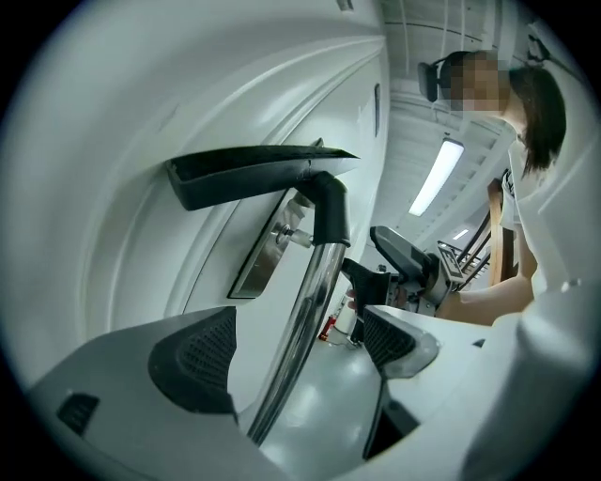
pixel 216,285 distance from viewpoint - 0.168 m
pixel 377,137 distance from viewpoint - 0.681 m
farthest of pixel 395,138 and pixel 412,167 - pixel 412,167
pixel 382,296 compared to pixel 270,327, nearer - pixel 382,296
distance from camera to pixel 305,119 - 0.190 m
